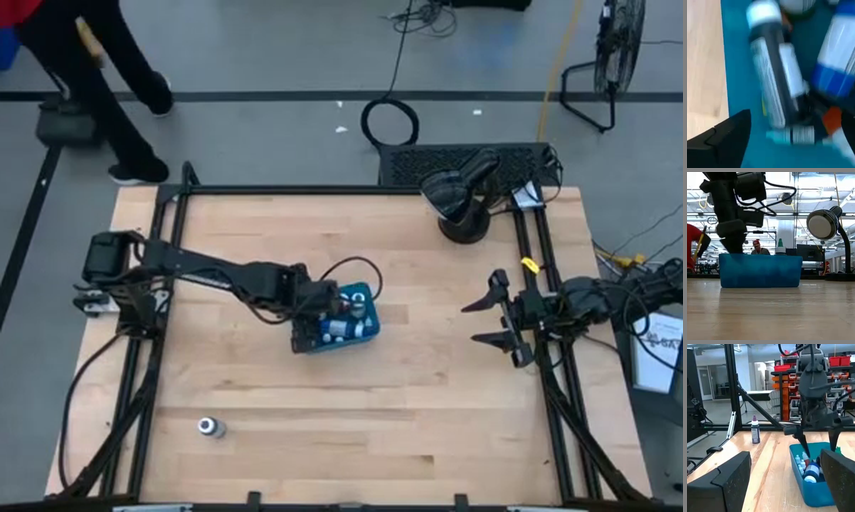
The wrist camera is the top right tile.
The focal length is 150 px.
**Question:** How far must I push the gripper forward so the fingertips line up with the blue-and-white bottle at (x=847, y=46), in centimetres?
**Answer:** About 1.2 cm.

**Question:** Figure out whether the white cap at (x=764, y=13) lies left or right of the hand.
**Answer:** It's left for the white cap at (x=764, y=13).

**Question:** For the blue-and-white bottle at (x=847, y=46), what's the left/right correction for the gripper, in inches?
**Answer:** 1.4 in right.

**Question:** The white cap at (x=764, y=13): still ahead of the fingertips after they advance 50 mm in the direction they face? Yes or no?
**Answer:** No.

